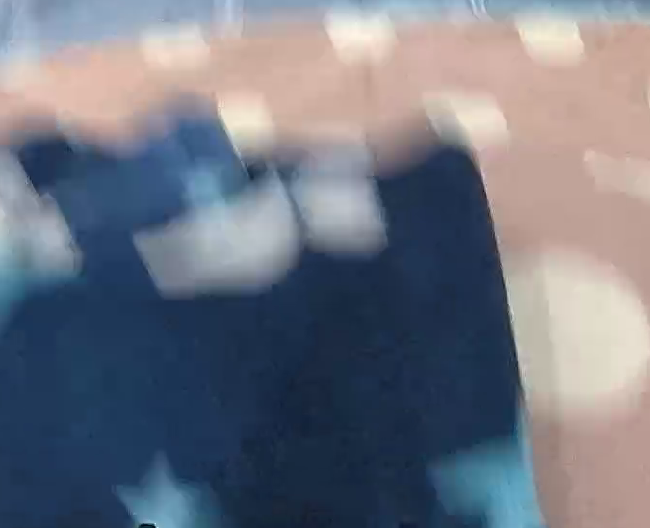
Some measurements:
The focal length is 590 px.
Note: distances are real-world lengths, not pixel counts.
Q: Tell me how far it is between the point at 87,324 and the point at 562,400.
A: 15.4cm.
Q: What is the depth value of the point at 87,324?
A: 17.4cm.
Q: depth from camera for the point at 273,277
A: 18.2cm.
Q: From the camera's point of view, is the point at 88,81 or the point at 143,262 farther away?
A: The point at 88,81.
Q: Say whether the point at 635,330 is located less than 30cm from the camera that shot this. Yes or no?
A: Yes.
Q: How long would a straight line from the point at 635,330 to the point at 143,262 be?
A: 17.7cm.
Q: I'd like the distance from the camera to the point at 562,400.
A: 17.8cm.
